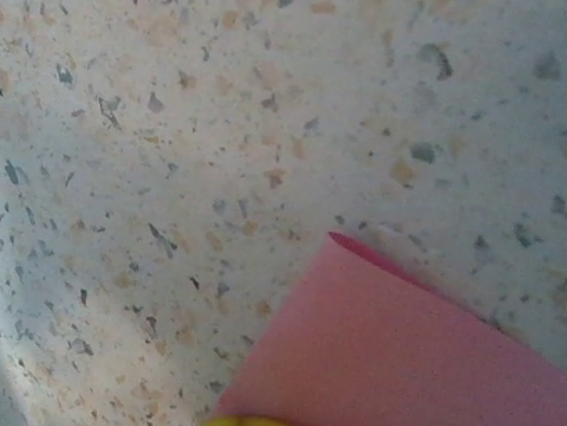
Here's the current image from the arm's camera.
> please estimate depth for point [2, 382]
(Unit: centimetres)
12.7 cm.
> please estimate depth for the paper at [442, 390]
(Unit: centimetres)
7.1 cm.
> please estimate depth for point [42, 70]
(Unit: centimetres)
9.7 cm.
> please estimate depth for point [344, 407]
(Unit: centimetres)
7.9 cm.
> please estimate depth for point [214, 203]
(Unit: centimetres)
8.5 cm.
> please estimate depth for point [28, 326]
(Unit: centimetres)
11.6 cm.
